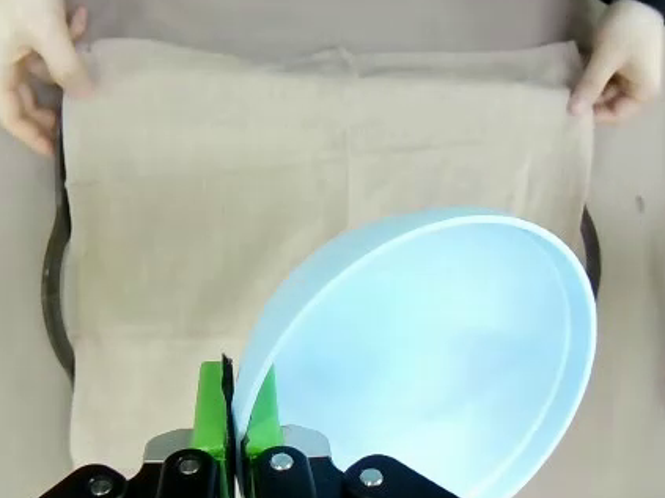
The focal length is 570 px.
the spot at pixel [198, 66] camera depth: 15in
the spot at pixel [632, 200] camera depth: 19in
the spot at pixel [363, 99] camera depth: 16in
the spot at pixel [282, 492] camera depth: 4in
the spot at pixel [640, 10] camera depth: 15in
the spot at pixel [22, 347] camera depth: 15in
